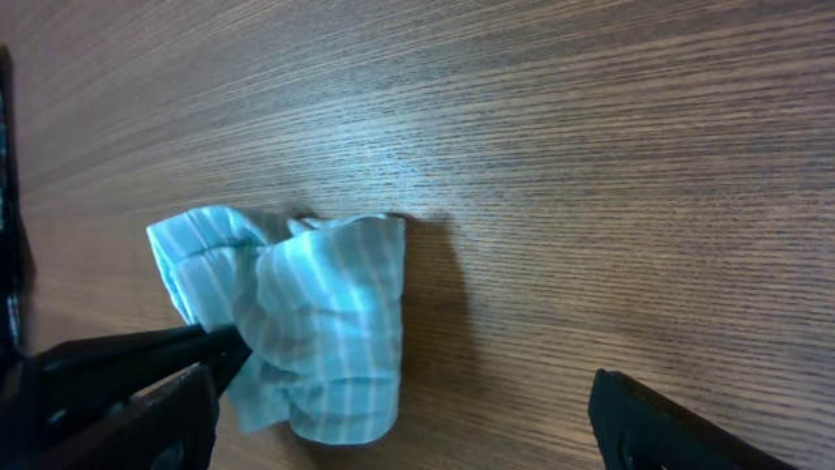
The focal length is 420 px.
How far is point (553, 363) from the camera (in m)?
0.164
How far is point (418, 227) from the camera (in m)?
0.190
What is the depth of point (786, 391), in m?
0.127
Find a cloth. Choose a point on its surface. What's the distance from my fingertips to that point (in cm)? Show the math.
Where the fingertips would meet: pixel (412, 389), depth ≈ 9.5 cm
Cloth: pixel (291, 278), depth ≈ 17.4 cm
Forward = object depth - fingertip depth = 17.4 - 9.5 = 7.9 cm
Right of the fingertips ≈ -5.0 cm
Down from the fingertips ≈ -1.6 cm
Total distance = √(forward² + right² + down²) = √(7.9² + (-5.0)² + (-1.6)²) = 9.5 cm
